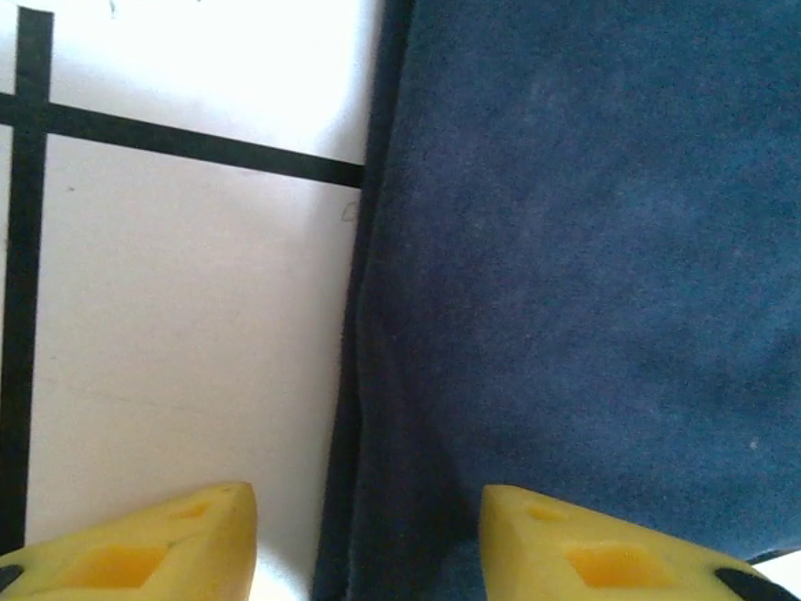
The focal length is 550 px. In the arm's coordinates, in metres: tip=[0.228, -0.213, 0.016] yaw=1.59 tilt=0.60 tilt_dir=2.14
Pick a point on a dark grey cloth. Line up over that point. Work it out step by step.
Dark grey cloth: at (573, 310)
Spot straight below the gripper: (357, 502)
Offset right in the picture ≈ 0.048 m
Offset up in the picture ≈ 0.032 m
Picture right, in the arm's axes = (cos(yaw), sin(yaw)) = (cos(1.59), sin(1.59)) = (-0.019, 1.000)
Picture up, in the arm's axes = (-sin(yaw), cos(yaw)) = (-1.000, -0.019)
Move = offset right × picture right + offset up × picture up = 0.048 × (-0.019, 1.000) + 0.032 × (-1.000, -0.019) = (-0.033, 0.047) m
New position = tip + move = (0.228, -0.213) + (-0.033, 0.047) = (0.195, -0.166) m
Distance to move = √((-0.033)² + 0.047²) = 0.057 m
Lined up already (within 0.02 m)? 0.057 ≥ 0.02, so no
